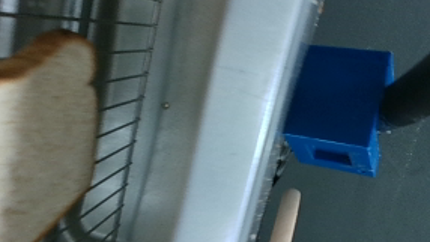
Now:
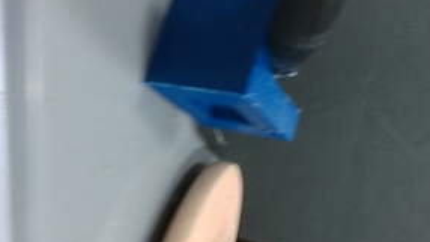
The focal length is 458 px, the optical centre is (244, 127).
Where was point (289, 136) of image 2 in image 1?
[375, 174]
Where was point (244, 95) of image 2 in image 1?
[366, 148]
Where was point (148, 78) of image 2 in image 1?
[284, 131]
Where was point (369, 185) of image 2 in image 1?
[370, 207]
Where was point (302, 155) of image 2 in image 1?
[314, 180]
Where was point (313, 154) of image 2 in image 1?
[323, 179]
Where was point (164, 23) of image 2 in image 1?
[295, 91]
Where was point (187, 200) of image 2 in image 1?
[281, 219]
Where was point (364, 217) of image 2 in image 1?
[365, 234]
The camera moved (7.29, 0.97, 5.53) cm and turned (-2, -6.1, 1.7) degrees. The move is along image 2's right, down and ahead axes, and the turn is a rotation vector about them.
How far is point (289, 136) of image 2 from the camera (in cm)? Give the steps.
Same point in image 1: (375, 174)
Lens distortion: small
Without the rotation = (375, 174) rotated by (2, 6.1, -1.7) degrees = (430, 155)
Shift in x = 430 - 289 = 141 px
Pixels from centre = 430 - 244 = 186 px
Depth = (focal length * move right - pixels from centre * move ahead) / shift = (458 * 7.29 - 186 * 5.53) / 141 = (3338.82 - 1028.58) / 141 = 2310.24 / 141 = 16.4 cm
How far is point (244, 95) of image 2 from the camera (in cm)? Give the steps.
Same point in image 1: (366, 148)
Lens distortion: small
Without the rotation = (366, 148) rotated by (2, 6.1, -1.7) degrees = (420, 128)
Shift in x = 420 - 244 = 176 px
Pixels from centre = 420 - 244 = 176 px
Depth = (focal length * move right - pixels from centre * move ahead) / shift = (458 * 7.29 - 176 * 5.53) / 176 = (3338.82 - 973.28) / 176 = 2365.54 / 176 = 13.4 cm
